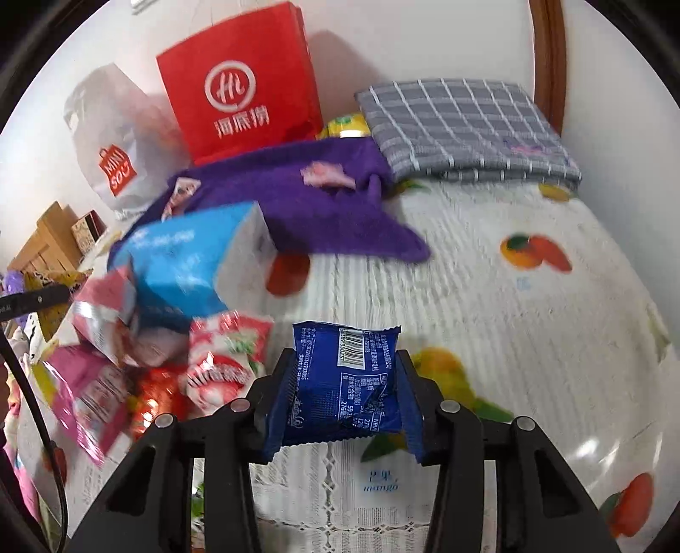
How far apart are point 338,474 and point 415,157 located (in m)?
0.299

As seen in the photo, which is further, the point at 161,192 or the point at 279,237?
the point at 161,192

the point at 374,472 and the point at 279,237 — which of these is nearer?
the point at 374,472

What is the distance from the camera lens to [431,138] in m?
0.287

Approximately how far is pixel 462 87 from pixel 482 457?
1.646ft

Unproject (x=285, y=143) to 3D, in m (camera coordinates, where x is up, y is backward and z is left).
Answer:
(0.224, -0.353, 0.092)

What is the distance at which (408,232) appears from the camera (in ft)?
0.662

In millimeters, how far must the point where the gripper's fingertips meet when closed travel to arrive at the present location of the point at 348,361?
16

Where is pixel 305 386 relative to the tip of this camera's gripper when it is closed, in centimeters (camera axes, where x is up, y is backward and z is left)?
(-0.4, 2.5, 1.8)

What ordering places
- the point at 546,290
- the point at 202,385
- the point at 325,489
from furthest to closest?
the point at 546,290 → the point at 202,385 → the point at 325,489

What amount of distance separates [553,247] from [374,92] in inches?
13.82

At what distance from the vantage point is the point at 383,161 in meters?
0.265

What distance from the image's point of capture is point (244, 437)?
6.6 centimetres

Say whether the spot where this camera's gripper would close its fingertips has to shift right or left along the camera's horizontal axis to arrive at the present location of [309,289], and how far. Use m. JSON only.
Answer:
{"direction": "left", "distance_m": 0.028}

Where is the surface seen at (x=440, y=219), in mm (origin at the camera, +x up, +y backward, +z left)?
(67, -235, -92)

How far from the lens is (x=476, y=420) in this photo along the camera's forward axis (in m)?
0.067

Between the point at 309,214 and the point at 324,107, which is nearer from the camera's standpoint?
the point at 309,214

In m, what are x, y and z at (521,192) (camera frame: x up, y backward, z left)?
(0.121, -0.259, -0.221)

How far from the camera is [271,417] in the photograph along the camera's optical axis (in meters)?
0.073

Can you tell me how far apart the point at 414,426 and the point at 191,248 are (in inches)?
6.60

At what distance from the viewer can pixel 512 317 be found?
156 mm

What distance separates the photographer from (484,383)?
13.1 centimetres

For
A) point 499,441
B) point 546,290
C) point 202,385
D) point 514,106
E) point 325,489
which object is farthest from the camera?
point 514,106

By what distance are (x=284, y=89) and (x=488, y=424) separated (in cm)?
41.7

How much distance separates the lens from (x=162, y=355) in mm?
144

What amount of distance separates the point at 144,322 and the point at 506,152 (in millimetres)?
445

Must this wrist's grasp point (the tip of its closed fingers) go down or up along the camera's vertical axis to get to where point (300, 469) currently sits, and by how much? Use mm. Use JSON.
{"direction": "down", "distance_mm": 59}
